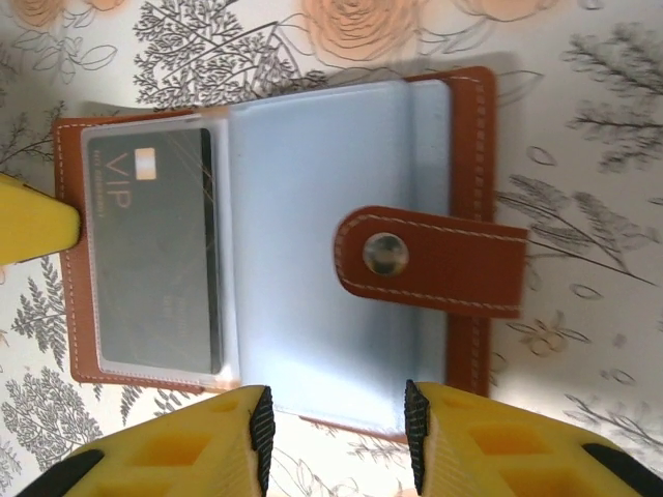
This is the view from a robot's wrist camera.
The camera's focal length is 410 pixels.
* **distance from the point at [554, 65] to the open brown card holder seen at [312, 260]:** 82 millimetres
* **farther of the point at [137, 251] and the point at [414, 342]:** the point at [137, 251]
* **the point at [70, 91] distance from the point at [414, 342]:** 171 millimetres
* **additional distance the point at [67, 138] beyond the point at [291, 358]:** 24 millimetres
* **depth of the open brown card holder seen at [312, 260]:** 120 millimetres
